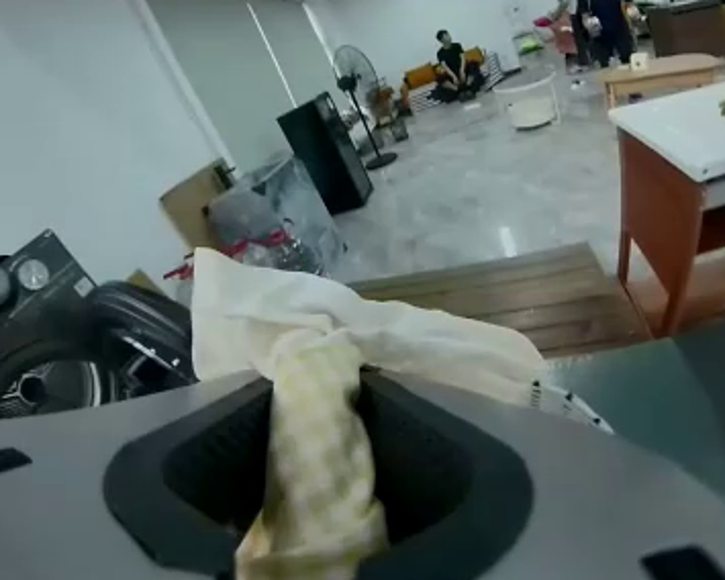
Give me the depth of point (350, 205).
2.672 m
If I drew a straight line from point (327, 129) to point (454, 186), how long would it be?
1.112 m
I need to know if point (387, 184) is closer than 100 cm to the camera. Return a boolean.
false
